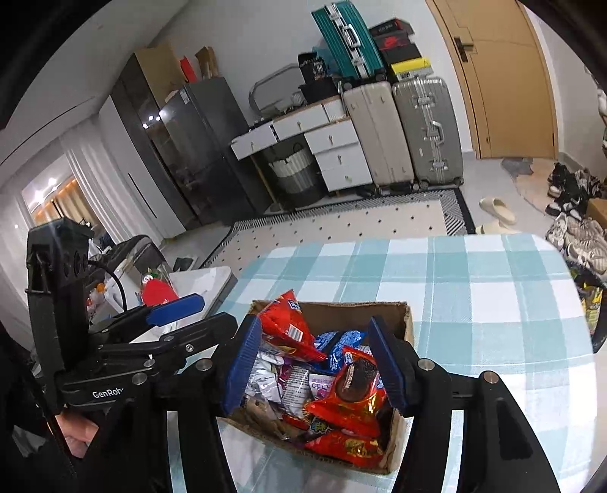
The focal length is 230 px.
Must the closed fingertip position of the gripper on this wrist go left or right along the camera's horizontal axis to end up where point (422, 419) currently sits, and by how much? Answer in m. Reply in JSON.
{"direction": "right", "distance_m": 0.030}

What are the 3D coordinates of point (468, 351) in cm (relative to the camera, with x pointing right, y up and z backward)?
(18.5, -10.6, -21.8)

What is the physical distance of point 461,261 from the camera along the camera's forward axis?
322mm

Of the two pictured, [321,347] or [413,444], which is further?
[321,347]

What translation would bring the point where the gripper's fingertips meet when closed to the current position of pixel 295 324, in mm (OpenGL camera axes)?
(-17, -20, -78)

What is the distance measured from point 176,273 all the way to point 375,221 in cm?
110.3

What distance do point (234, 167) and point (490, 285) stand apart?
6.376 feet

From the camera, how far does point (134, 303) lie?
29.39 inches

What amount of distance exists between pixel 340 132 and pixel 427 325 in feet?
4.61

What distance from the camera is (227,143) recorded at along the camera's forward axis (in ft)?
5.50

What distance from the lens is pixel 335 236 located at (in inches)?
53.13

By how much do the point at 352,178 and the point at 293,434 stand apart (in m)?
1.58

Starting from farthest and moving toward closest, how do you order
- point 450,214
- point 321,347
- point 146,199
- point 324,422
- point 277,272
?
point 146,199 → point 450,214 → point 277,272 → point 321,347 → point 324,422

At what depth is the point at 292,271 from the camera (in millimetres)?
479

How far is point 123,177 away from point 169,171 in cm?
109.7

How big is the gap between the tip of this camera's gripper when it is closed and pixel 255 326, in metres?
0.04

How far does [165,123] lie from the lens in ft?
5.06

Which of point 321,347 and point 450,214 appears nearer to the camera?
point 321,347

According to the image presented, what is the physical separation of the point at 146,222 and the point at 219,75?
2234mm

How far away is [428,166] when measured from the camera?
4.134ft

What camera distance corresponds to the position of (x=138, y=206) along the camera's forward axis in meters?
2.53

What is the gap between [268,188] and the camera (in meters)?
1.89

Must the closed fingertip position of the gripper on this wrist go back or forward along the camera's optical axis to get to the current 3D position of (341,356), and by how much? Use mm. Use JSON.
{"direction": "forward", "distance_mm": 78}

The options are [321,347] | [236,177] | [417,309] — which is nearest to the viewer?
[321,347]

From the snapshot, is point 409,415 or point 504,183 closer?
point 409,415

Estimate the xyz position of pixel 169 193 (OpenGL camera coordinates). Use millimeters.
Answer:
(-1693, 813, -2256)

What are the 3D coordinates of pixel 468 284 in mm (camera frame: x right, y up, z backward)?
(227, -32, -286)
